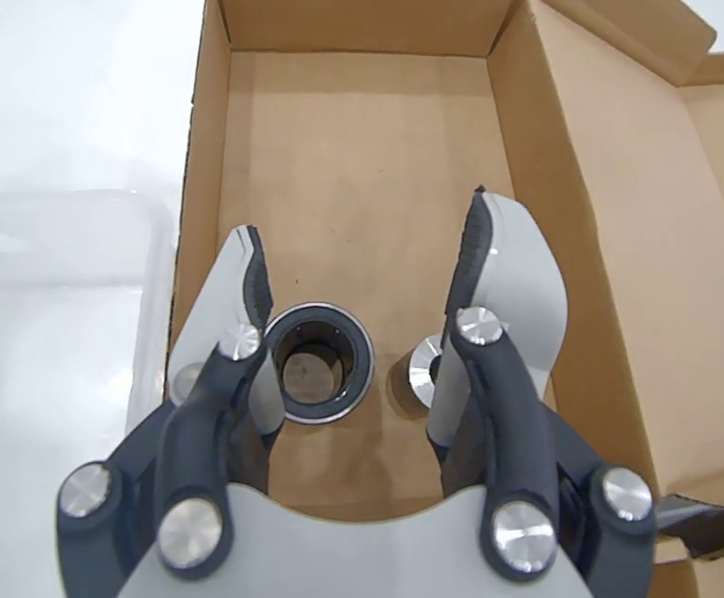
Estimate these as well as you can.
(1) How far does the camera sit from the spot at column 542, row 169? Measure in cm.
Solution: 27.1 centimeters
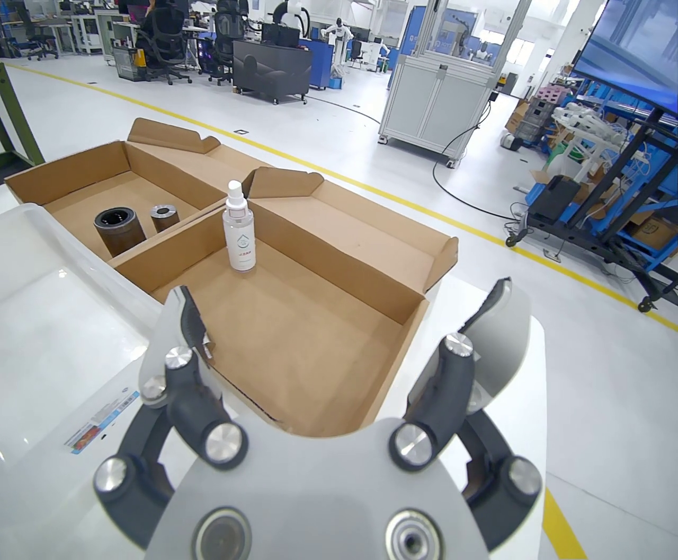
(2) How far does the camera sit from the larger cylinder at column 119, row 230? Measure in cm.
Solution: 33.4 centimeters
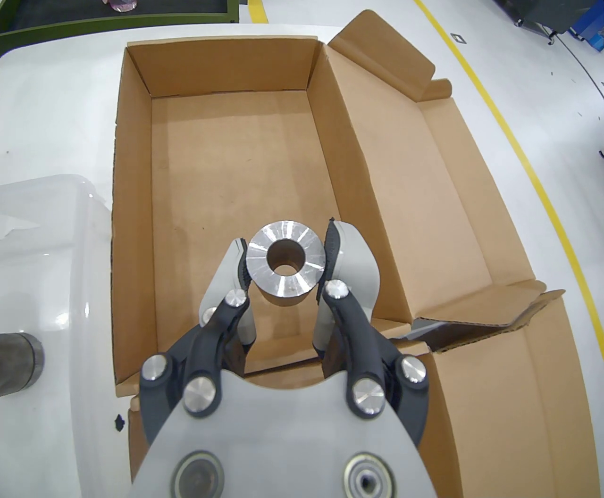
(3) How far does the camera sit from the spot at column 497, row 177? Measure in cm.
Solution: 115.7 centimeters
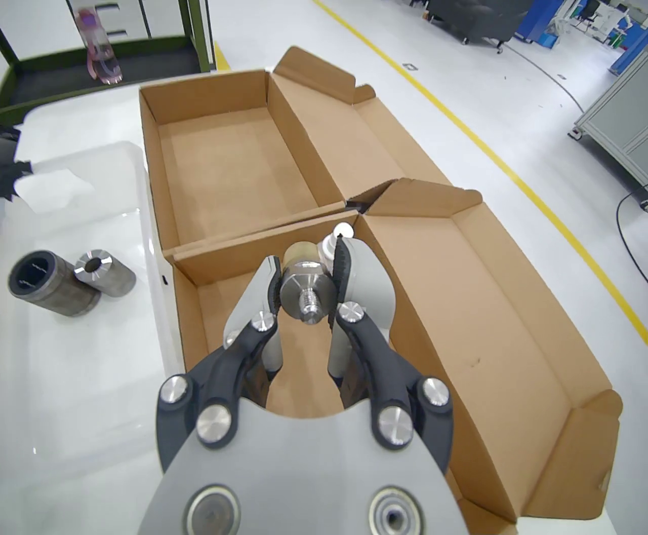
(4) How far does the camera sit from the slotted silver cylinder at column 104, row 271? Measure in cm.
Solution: 24.7 centimeters
